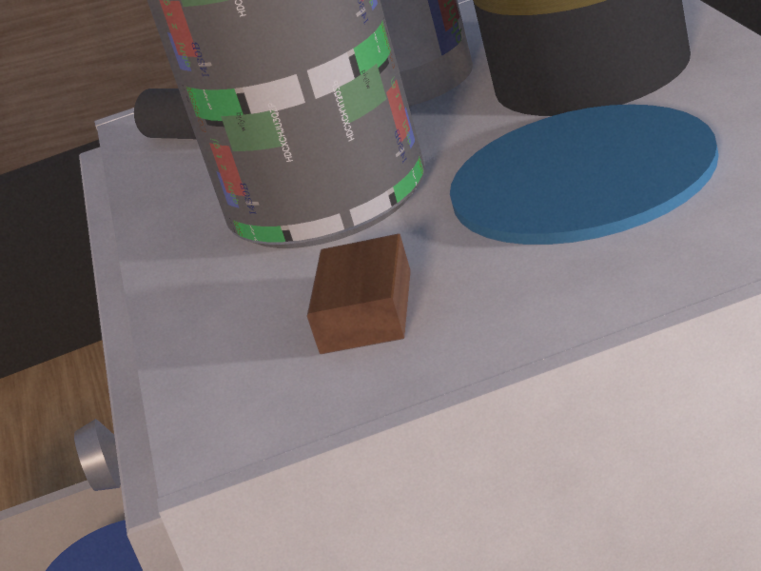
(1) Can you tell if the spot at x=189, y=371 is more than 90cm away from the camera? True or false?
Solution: False
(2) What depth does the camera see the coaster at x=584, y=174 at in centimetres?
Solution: 46.5cm
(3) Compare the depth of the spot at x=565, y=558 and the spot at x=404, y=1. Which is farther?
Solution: The spot at x=404, y=1
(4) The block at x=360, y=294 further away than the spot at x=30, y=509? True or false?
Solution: False
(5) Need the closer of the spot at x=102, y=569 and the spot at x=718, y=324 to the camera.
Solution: The spot at x=718, y=324
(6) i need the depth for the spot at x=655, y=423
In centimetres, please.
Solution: 39.6cm
